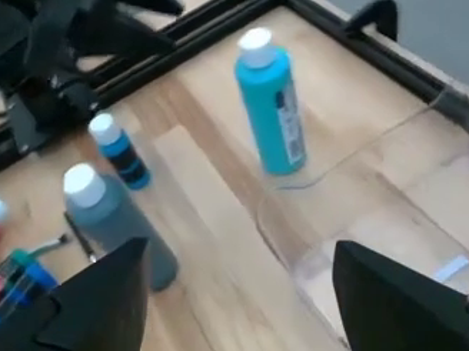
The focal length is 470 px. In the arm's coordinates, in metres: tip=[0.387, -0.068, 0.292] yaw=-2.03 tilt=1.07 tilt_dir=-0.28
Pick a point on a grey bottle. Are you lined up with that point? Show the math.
Grey bottle: pixel (105, 213)
Going straight down, the gripper lands: below the image
Offset right in the image ≈ -0.141 m
Offset up in the image ≈ 0.152 m
Image right, in the arm's axes = (cos(yaw), sin(yaw)) = (cos(-2.03), sin(-2.03)) = (-0.443, -0.896)
Image up, in the arm's axes = (-sin(yaw), cos(yaw)) = (0.896, -0.443)
Move = offset right × image right + offset up × image up = -0.141 × (-0.443, -0.896) + 0.152 × (0.896, -0.443) = (0.199, 0.059) m
New position = tip + move = (0.387, -0.068) + (0.199, 0.059) = (0.586, -0.009) m
Distance to move = √(0.199² + 0.059²) = 0.208 m
Lined up (within 0.02 m)? 0.208 ≥ 0.02, so no
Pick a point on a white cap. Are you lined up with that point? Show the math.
White cap: pixel (82, 183)
Going straight down, the gripper lands: below the image
Offset right in the image ≈ -0.150 m
Offset up in the image ≈ 0.165 m
Image right, in the arm's axes = (cos(yaw), sin(yaw)) = (cos(-2.03), sin(-2.03)) = (-0.443, -0.896)
Image up, in the arm's axes = (-sin(yaw), cos(yaw)) = (0.896, -0.443)
Move = offset right × image right + offset up × image up = -0.150 × (-0.443, -0.896) + 0.165 × (0.896, -0.443) = (0.214, 0.061) m
New position = tip + move = (0.387, -0.068) + (0.214, 0.061) = (0.601, -0.007) m
Distance to move = √(0.214² + 0.061²) = 0.223 m
Lined up (within 0.02 m)? 0.223 ≥ 0.02, so no
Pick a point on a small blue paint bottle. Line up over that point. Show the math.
Small blue paint bottle: pixel (115, 143)
Going straight down, the gripper lands: below the image
Offset right in the image ≈ -0.177 m
Offset up in the image ≈ 0.287 m
Image right, in the arm's axes = (cos(yaw), sin(yaw)) = (cos(-2.03), sin(-2.03)) = (-0.443, -0.896)
Image up, in the arm's axes = (-sin(yaw), cos(yaw)) = (0.896, -0.443)
Move = offset right × image right + offset up × image up = -0.177 × (-0.443, -0.896) + 0.287 × (0.896, -0.443) = (0.336, 0.031) m
New position = tip + move = (0.387, -0.068) + (0.336, 0.031) = (0.723, -0.037) m
Distance to move = √(0.336² + 0.031²) = 0.337 m
Lined up already (within 0.02 m)? 0.337 ≥ 0.02, so no
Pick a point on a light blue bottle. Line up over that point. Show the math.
Light blue bottle: pixel (263, 62)
Going straight down, the gripper lands: below the image
Offset right in the image ≈ -0.004 m
Offset up in the image ≈ 0.274 m
Image right, in the arm's axes = (cos(yaw), sin(yaw)) = (cos(-2.03), sin(-2.03)) = (-0.443, -0.896)
Image up, in the arm's axes = (-sin(yaw), cos(yaw)) = (0.896, -0.443)
Move = offset right × image right + offset up × image up = -0.004 × (-0.443, -0.896) + 0.274 × (0.896, -0.443) = (0.247, -0.118) m
New position = tip + move = (0.387, -0.068) + (0.247, -0.118) = (0.634, -0.186) m
Distance to move = √(0.247² + (-0.118)²) = 0.274 m
Lined up already (within 0.02 m)? 0.274 ≥ 0.02, so no
